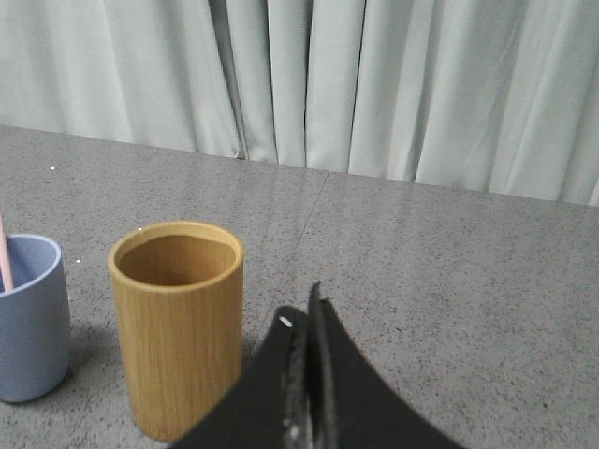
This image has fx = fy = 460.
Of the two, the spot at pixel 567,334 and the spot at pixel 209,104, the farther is the spot at pixel 209,104.
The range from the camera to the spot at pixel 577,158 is 0.68 m.
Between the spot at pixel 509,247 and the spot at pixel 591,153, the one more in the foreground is the spot at pixel 509,247.
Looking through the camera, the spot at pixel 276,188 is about 0.69 m away.
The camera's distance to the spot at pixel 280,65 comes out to 0.70 m.
